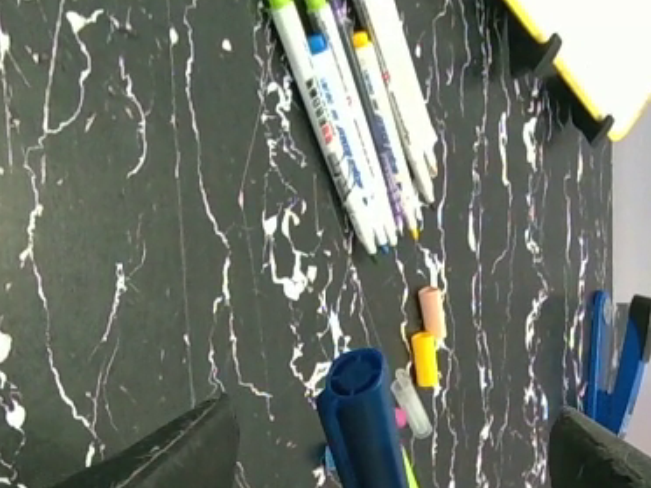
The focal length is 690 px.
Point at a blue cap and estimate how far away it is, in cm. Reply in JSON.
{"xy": [352, 404], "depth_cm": 12.6}
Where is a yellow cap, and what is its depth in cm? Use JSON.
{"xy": [422, 343], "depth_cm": 39.5}
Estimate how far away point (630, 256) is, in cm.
77.5
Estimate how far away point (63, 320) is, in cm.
21.8
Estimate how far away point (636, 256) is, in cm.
77.6
